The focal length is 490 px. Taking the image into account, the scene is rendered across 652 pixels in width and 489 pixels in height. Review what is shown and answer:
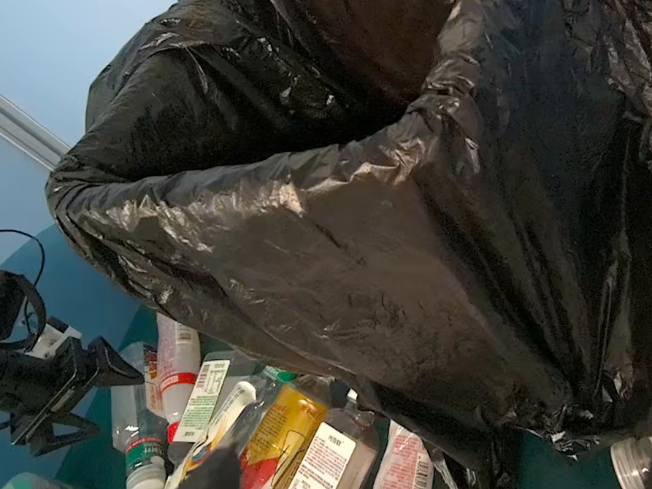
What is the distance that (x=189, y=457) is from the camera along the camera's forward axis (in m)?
0.626

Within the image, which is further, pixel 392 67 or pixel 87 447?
pixel 87 447

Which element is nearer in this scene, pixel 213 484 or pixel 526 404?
pixel 213 484

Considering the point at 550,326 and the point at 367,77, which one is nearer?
the point at 550,326

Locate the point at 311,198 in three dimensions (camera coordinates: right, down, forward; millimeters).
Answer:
(-4, -19, 210)

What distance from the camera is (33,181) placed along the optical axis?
0.872 metres

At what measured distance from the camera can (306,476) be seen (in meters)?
0.534

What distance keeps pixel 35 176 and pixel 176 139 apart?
57.9 cm

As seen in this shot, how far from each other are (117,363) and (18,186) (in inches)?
13.94

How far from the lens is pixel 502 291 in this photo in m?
0.240

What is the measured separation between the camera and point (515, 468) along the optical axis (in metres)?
0.439

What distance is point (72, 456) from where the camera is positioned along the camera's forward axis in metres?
0.849

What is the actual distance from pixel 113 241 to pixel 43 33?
1.688 feet

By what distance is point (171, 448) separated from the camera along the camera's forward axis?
67.4cm

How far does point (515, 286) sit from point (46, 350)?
57.8 cm

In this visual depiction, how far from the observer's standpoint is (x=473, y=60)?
7.41 inches

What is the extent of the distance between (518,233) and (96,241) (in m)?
0.237

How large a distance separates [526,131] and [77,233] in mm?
252

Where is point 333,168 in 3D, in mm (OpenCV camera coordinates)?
(5, -30, 205)

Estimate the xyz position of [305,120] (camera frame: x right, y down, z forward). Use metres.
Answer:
(-0.015, -0.110, 0.466)

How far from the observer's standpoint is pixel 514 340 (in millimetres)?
262

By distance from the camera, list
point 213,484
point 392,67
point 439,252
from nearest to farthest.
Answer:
point 213,484
point 439,252
point 392,67

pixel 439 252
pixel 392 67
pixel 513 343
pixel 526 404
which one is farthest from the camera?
pixel 392 67
